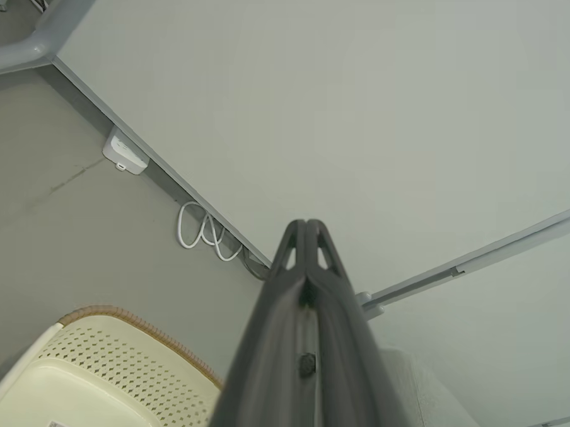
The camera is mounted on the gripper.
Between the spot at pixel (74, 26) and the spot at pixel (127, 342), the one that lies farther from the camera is the spot at pixel (74, 26).
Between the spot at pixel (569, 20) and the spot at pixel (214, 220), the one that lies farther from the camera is the spot at pixel (214, 220).
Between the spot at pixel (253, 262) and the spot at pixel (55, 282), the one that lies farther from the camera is the spot at pixel (253, 262).
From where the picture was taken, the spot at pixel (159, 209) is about 761 mm away.
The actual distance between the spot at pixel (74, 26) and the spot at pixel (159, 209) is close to 397 mm.
